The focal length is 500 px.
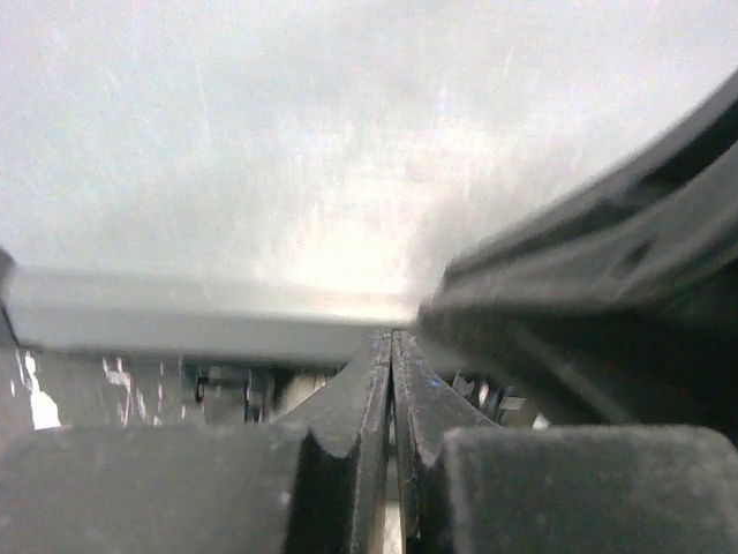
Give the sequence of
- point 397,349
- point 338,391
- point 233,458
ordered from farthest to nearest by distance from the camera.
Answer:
point 397,349 → point 338,391 → point 233,458

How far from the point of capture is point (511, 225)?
0.154 m

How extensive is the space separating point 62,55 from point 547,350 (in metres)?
0.170

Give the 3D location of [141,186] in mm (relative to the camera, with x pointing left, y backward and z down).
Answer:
(69, -156, -28)

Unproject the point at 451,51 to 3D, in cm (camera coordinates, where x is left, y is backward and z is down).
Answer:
(-2.8, -16.7, -7.6)

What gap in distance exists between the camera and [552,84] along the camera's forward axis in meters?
0.165

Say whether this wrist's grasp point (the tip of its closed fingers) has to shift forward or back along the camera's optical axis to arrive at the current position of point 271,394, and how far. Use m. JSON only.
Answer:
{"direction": "forward", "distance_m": 0.056}

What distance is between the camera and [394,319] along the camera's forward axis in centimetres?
14.8

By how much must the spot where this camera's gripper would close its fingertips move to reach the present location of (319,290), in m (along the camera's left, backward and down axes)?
(0.021, 0.000, -0.015)

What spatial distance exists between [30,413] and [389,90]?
0.716 feet

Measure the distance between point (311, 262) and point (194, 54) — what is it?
0.079 meters

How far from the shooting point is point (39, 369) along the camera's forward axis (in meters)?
0.242

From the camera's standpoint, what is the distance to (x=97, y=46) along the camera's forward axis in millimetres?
164

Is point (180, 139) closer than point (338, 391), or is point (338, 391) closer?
point (338, 391)

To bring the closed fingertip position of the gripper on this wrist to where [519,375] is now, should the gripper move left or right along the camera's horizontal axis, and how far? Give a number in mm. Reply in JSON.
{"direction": "right", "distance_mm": 29}

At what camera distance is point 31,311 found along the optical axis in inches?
5.82

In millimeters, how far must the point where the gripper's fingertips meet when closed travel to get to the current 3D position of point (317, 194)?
50

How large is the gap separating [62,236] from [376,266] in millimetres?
93

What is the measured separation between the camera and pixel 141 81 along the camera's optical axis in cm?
16.2

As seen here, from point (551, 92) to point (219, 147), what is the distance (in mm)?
110

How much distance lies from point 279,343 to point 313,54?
0.094m

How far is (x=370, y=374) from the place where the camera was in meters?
0.104

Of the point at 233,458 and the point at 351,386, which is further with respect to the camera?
the point at 351,386

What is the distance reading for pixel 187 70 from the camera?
6.42 inches

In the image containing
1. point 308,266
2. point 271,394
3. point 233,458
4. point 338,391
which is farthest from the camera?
point 271,394

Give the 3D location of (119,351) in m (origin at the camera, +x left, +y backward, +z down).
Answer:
(0.077, -0.159, 0.023)

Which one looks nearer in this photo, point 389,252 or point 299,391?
point 389,252
